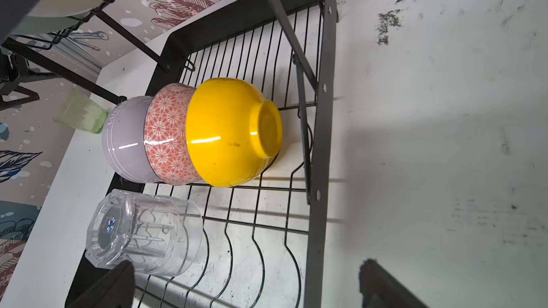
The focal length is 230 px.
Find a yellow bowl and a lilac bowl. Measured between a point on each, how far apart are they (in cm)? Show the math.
Yellow bowl: pixel (234, 124), depth: about 19.7 cm
Lilac bowl: pixel (122, 135), depth: about 26.6 cm
Gap in the image plane: about 13.6 cm
Depth gap = 26.6 - 19.7 = 6.9 cm
Total distance = sqrt(gap in the image plane^2 + depth gap^2) = sqrt(13.6^2 + 6.9^2) = 15.3 cm
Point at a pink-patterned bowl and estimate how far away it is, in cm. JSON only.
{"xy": [164, 132], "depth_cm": 22.6}
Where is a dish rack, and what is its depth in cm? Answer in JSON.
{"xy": [245, 53], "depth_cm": 37.5}
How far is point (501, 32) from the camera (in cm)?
20.1
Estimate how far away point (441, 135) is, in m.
0.20
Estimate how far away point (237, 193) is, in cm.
28.4
